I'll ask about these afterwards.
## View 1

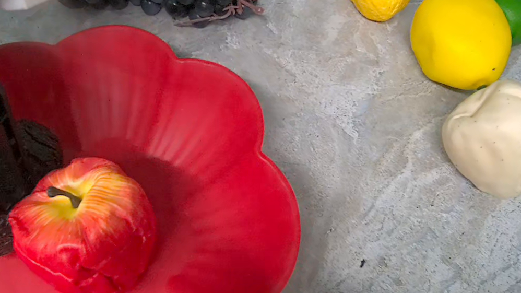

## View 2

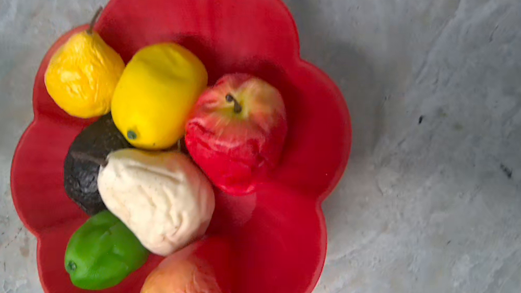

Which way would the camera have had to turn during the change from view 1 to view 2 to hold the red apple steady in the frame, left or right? right
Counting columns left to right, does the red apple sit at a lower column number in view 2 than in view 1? no
